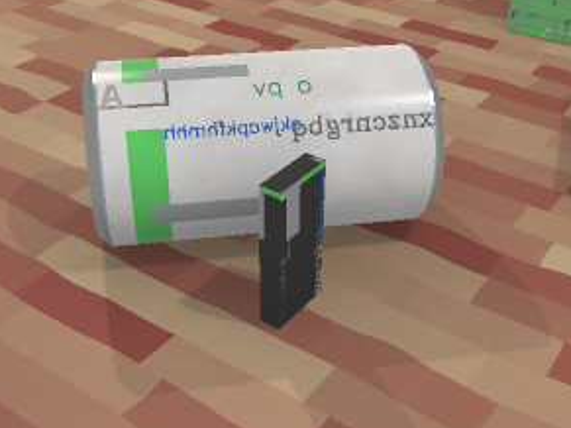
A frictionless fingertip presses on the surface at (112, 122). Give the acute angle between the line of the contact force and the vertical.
around 43°
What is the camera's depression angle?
around 34°
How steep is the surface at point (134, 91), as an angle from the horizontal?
around 23°
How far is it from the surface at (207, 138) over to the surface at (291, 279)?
around 5.4 cm
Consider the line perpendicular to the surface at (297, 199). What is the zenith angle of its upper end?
around 90°
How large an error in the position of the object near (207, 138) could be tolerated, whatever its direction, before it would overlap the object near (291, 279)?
around 1.1 cm
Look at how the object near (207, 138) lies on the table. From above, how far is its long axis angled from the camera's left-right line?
around 10°
